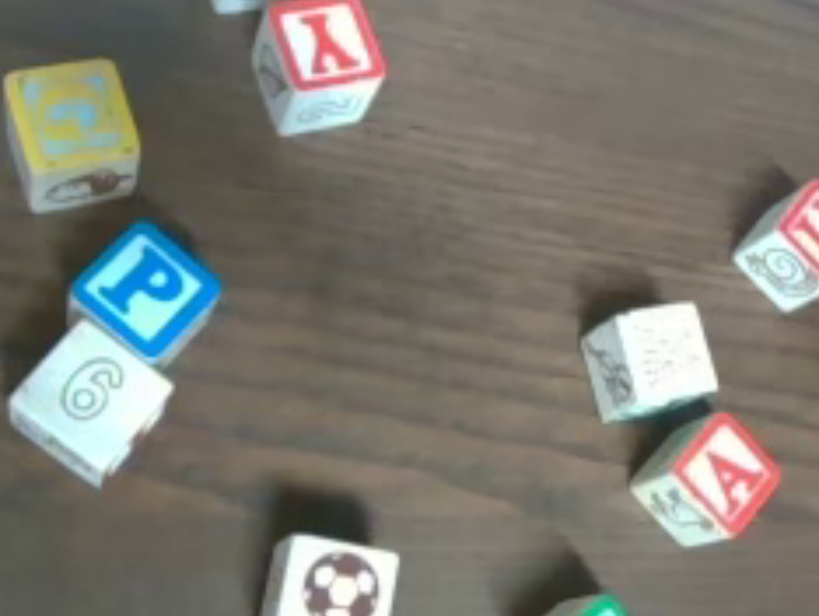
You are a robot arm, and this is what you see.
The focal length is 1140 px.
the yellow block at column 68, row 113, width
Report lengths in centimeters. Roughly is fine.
I'd say 3 centimeters.
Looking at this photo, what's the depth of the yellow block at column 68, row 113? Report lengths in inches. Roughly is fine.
I'd say 12 inches.
